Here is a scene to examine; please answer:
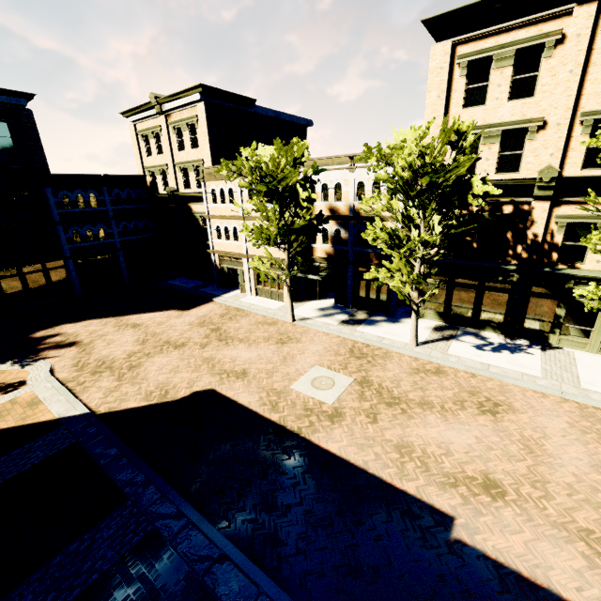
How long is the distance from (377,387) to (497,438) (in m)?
4.37

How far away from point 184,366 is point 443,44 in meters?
19.6

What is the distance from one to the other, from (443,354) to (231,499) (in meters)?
11.4

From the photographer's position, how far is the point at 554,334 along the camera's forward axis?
588 inches

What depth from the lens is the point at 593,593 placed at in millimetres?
6184

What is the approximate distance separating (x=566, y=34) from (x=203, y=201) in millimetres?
23167

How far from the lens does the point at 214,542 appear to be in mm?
7195

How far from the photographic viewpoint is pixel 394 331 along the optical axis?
17.3 m

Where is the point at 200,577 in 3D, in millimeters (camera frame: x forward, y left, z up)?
(6562, 2184, -6040)

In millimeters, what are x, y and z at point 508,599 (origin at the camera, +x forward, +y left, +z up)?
(6137, -4248, -6108)

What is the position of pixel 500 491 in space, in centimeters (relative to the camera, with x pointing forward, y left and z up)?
(828, -550, -527)

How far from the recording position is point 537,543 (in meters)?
7.07

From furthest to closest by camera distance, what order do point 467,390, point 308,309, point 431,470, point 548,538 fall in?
point 308,309 > point 467,390 > point 431,470 > point 548,538

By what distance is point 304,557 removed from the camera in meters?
6.97

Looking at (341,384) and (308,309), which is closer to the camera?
(341,384)

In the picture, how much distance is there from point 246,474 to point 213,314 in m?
13.6

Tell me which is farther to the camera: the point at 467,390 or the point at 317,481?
the point at 467,390

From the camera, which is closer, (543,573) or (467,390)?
(543,573)

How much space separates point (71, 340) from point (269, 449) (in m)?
15.3

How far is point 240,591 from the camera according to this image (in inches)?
248

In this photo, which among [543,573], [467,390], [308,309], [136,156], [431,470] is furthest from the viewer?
[136,156]

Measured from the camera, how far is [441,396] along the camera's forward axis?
12.1 m

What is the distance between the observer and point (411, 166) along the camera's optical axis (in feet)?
38.1
